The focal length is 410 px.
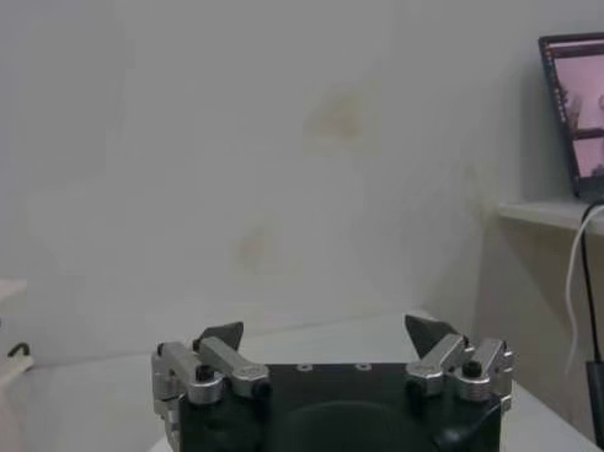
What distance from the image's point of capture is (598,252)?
68.6 centimetres

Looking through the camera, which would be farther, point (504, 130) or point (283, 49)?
point (504, 130)

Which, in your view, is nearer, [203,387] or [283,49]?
[203,387]

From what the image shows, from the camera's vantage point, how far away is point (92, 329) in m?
0.603

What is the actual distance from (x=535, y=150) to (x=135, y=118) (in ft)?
2.086

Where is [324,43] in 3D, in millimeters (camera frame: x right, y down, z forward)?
(33, -271, 605)

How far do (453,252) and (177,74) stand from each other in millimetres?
510

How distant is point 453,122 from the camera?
648 mm

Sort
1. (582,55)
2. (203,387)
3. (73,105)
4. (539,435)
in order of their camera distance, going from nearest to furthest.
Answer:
1. (203,387)
2. (539,435)
3. (73,105)
4. (582,55)

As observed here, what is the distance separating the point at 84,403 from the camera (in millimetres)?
485

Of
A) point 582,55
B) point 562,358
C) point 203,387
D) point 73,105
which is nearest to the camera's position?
point 203,387

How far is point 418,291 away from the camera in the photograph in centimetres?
67.0

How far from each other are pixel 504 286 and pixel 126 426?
610mm

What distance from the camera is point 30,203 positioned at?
57.2 cm

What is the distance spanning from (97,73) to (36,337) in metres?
0.393

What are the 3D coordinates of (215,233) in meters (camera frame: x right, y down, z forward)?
(-0.130, 0.012, 0.614)

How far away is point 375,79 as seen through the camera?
0.623 meters

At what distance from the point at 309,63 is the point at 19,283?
47.0cm

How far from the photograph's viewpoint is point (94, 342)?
60.6cm

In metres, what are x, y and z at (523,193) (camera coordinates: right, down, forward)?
(0.374, -0.055, 0.678)

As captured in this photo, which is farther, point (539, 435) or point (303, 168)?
point (303, 168)

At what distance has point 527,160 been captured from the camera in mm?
673

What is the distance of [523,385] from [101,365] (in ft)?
2.324
